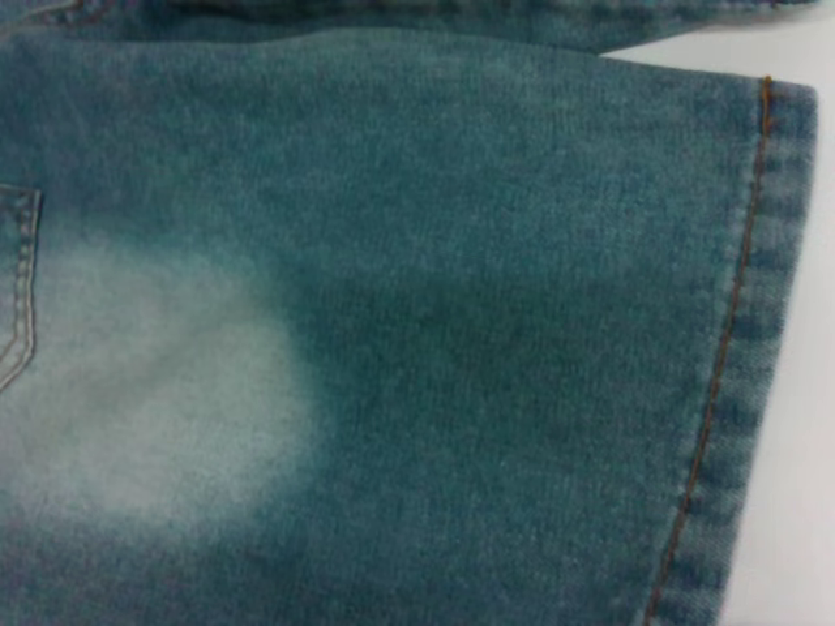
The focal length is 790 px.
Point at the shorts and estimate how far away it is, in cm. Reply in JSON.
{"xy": [496, 327], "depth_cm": 23.4}
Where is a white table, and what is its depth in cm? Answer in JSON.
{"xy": [803, 523], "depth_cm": 19.9}
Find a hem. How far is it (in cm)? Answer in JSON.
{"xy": [757, 339], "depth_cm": 21.2}
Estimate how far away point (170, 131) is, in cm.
28.5
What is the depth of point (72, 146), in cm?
29.7
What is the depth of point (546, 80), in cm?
24.9
